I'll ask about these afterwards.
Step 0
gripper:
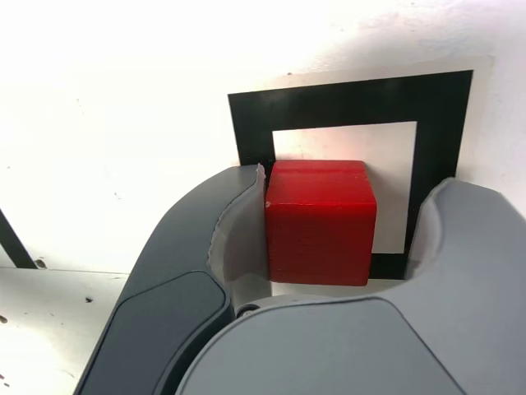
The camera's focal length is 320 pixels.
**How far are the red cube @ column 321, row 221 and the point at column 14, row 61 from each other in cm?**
about 16.5 centimeters

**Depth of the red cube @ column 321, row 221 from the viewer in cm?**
about 11.7 centimeters

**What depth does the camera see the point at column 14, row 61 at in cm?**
about 15.4 centimeters

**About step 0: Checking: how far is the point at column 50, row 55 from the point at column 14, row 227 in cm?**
about 13.0 centimeters

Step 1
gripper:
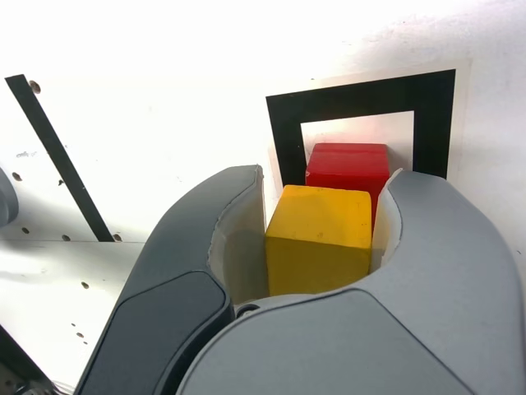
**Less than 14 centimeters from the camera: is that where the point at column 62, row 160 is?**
no

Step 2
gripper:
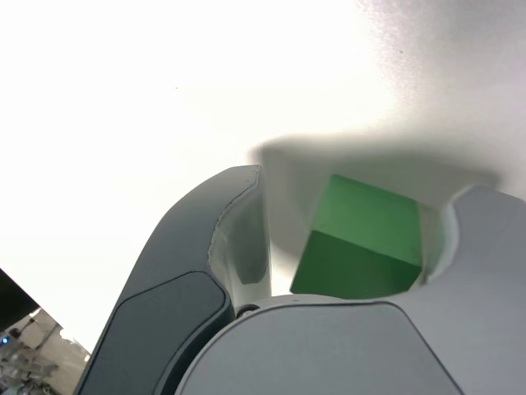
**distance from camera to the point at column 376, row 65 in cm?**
about 11.2 centimeters

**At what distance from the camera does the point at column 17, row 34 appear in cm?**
about 15.6 centimeters

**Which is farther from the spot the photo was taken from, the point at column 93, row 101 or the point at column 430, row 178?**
the point at column 93, row 101

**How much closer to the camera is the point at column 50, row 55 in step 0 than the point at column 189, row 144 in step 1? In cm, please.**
6.8 centimeters

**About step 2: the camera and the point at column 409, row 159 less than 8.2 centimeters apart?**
no

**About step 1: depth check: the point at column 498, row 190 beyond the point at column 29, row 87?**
no

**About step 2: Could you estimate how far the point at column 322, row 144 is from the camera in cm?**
about 13.6 centimeters

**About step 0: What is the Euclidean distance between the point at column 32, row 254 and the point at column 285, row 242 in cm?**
about 20.2 centimeters

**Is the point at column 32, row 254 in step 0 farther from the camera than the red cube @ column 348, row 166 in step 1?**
yes

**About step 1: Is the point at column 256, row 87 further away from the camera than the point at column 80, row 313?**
no

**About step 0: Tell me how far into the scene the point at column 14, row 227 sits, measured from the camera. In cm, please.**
about 21.6 centimeters

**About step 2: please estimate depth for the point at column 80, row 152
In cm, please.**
about 19.1 centimeters

